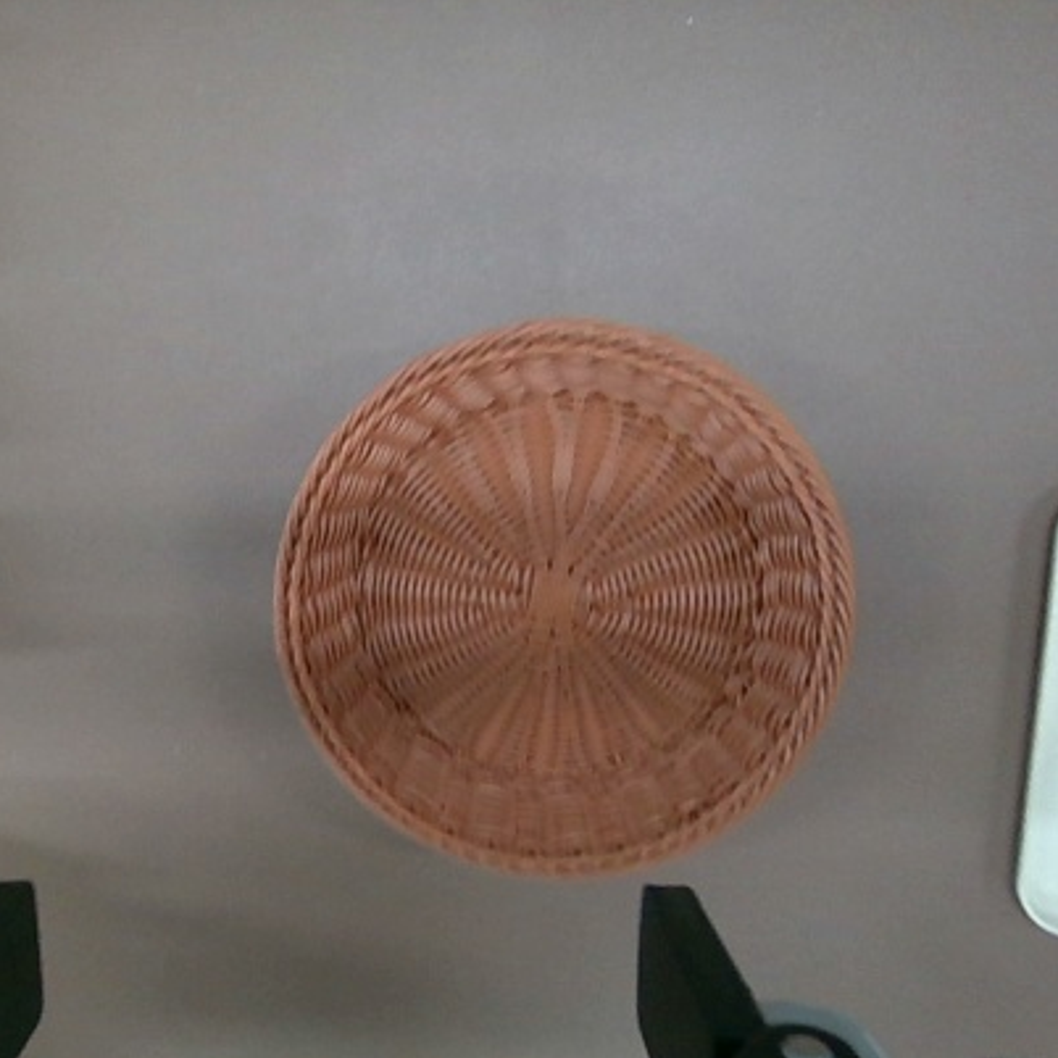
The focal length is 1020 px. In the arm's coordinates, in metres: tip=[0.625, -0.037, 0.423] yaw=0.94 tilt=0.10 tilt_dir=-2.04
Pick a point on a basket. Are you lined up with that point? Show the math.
Basket: at (564, 575)
Where the gripper would land: (470, 534)
Gap right in the image ≈ 0.052 m
Gap up in the image ≈ -0.022 m
Image right, in the arm's axes = (cos(yaw), sin(yaw)) = (cos(0.94), sin(0.94)) = (0.590, 0.808)
Image up, in the arm's axes = (-sin(yaw), cos(yaw)) = (-0.808, 0.590)
Move = gap right · image right + gap up · image up = 0.052 · (0.590, 0.808) + (-0.022) · (-0.808, 0.590) = (0.048, 0.029) m
Goal = tip + move = (0.625, -0.037) + (0.048, 0.029) = (0.673, -0.008) m
Distance to move = √(0.048² + 0.029²) = 0.056 m
Lined up (within 0.02 m)? 0.056 ≥ 0.02, so no
